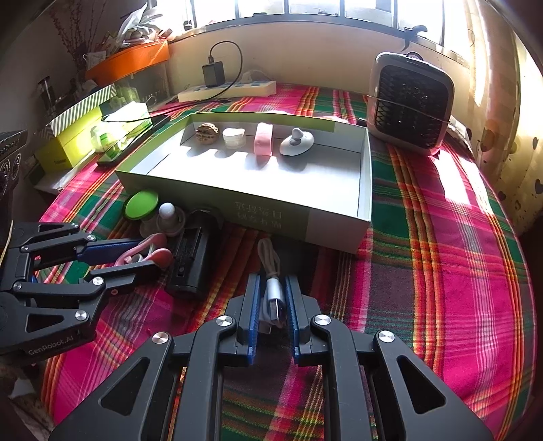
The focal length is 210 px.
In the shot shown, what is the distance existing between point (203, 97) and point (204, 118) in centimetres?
24.9

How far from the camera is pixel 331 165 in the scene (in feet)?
0.673

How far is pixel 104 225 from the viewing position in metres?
0.177

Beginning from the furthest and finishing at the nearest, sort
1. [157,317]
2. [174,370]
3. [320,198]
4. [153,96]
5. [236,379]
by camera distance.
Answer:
[153,96] → [320,198] → [157,317] → [236,379] → [174,370]

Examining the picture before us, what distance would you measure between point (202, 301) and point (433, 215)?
8.49 inches

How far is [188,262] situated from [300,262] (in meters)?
0.073

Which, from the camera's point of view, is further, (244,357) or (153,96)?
(153,96)

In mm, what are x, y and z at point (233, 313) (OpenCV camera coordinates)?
(-16, 38, 87)

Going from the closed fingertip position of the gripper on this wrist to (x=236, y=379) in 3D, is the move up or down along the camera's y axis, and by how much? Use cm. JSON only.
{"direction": "down", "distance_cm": 4.8}

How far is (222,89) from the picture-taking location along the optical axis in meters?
0.401

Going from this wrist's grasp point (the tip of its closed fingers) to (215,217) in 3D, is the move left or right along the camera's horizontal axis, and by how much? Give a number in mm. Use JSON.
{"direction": "left", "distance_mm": 41}

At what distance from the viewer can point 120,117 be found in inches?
12.06

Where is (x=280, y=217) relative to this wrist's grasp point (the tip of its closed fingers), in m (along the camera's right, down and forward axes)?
(0.006, -0.043, 0.008)

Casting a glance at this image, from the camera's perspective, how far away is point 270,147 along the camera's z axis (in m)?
0.208

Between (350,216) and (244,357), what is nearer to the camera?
(244,357)

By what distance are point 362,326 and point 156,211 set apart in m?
0.170

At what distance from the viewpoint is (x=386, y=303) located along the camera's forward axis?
0.115 meters

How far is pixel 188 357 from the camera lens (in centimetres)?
6.3

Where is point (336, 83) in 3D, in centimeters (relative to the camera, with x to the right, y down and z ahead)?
(17.5, -37.9, 43.5)

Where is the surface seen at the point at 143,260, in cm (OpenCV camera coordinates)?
(-8.7, 2.3, 12.4)

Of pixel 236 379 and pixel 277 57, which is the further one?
pixel 277 57

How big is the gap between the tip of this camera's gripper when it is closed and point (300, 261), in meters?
0.027

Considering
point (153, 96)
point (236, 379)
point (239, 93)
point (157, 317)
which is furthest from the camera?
point (153, 96)

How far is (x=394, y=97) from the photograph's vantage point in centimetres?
18.9

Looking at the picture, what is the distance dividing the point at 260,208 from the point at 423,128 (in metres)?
0.239

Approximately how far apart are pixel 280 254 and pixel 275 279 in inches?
1.08

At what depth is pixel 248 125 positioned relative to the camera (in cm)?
24.4
